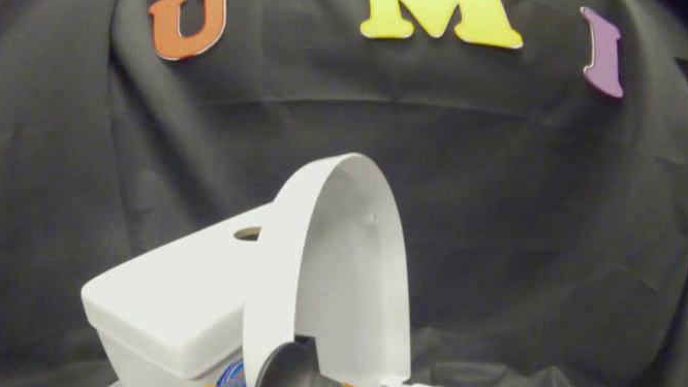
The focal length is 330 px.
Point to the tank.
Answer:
(175,307)

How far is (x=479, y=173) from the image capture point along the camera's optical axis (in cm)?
81.5

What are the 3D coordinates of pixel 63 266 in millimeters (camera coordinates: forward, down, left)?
(760, 219, 889)

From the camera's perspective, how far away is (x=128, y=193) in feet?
3.220

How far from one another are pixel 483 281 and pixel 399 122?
0.558 metres

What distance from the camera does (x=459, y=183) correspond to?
0.837 meters

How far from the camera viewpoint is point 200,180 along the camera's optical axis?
3.139 feet

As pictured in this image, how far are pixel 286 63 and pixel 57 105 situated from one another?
27.98 inches

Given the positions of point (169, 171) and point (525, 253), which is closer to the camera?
point (525, 253)

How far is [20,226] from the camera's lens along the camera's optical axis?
618mm

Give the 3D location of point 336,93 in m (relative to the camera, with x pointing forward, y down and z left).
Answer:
(0.848, -0.307, 0.011)

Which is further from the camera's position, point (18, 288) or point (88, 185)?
point (88, 185)

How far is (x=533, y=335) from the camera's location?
2.776 feet

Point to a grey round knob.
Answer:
[284, 384]

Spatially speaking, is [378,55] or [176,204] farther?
[176,204]

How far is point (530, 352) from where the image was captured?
2.790 feet

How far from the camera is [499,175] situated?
2.628 ft

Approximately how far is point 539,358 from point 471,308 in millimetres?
351

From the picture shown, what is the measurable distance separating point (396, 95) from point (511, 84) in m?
0.309
